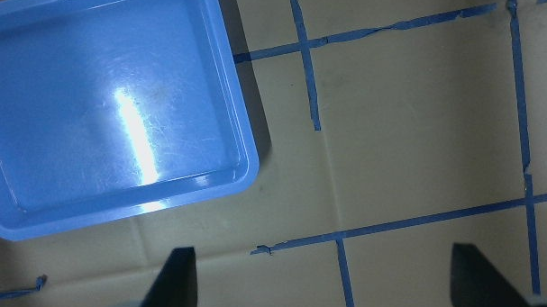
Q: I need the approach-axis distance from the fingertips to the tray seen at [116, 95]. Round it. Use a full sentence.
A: The remaining forward travel before the fingers are even with the tray seen at [116, 95] is 33 cm.
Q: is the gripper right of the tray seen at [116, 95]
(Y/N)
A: Y
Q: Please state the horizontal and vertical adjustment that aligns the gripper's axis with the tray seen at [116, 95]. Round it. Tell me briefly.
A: Go 21 cm left and 3 cm up.
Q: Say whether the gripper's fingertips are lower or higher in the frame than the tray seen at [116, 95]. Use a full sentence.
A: The gripper's fingertips are lower in the frame.
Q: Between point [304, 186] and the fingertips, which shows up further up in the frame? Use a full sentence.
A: In the frame, point [304, 186] appears further up.
